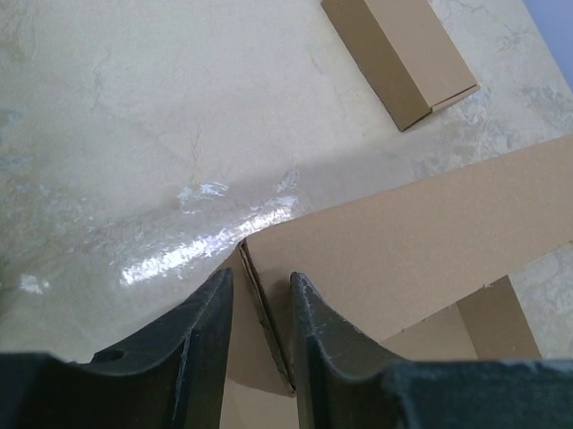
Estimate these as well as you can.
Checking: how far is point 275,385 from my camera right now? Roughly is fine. 15 centimeters.
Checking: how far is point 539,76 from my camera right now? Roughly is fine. 59 centimeters.
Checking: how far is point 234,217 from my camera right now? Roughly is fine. 34 centimeters.
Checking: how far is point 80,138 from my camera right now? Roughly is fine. 31 centimeters.
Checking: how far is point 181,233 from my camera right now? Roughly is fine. 32 centimeters.
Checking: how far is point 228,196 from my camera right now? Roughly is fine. 34 centimeters.
